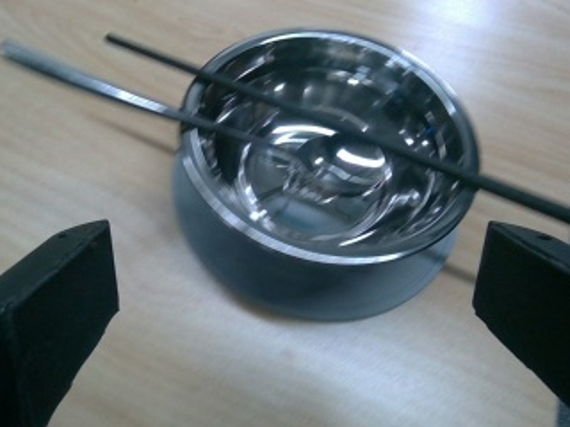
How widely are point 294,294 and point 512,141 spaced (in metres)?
0.18

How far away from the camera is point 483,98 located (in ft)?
0.89

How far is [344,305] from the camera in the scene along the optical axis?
185 mm

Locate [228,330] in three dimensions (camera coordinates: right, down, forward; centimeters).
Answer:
(-2.6, 5.4, 17.6)

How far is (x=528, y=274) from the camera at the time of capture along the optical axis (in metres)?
0.08

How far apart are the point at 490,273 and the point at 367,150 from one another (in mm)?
132

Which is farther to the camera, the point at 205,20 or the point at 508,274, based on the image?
the point at 205,20

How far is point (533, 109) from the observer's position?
0.27 metres

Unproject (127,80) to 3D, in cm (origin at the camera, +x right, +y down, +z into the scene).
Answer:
(-10.2, -8.6, 24.3)

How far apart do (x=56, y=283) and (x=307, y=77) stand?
18.5cm

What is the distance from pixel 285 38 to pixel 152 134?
9.4cm

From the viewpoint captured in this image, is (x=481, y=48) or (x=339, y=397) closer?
(x=339, y=397)

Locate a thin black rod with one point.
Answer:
(364, 134)

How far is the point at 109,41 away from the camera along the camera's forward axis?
260 millimetres

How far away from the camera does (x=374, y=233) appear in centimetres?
19.4

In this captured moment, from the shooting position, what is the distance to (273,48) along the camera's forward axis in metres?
0.20

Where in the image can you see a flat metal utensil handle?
(97, 80)

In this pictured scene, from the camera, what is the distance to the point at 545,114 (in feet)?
0.89

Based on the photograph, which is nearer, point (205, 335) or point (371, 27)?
point (205, 335)
